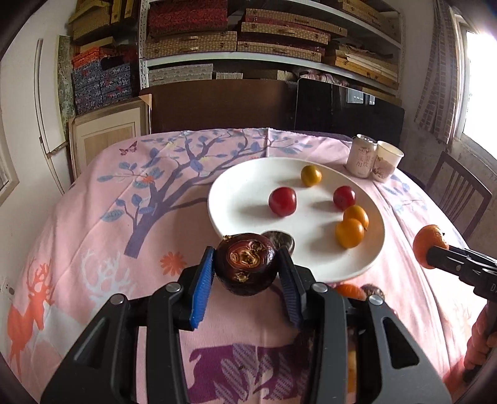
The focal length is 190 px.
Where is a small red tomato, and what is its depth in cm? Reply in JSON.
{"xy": [282, 198], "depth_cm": 24.8}
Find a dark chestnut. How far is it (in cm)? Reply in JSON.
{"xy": [244, 268], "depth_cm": 10.5}
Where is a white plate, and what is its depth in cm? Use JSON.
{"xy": [237, 202], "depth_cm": 27.8}
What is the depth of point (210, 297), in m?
0.176
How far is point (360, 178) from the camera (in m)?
0.384
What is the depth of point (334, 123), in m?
1.048
